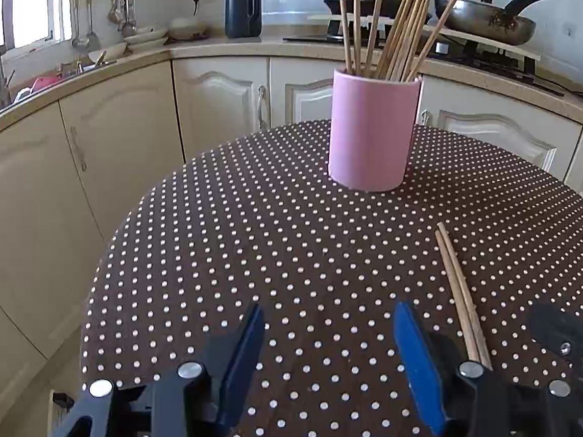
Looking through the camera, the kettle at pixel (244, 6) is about 92 centimeters away.
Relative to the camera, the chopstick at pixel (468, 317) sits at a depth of 19 centimeters.
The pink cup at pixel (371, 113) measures 8 centimeters across.
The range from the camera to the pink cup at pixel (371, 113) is 26 centimeters.
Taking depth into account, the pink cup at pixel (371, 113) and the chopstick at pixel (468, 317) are 18 centimeters apart.
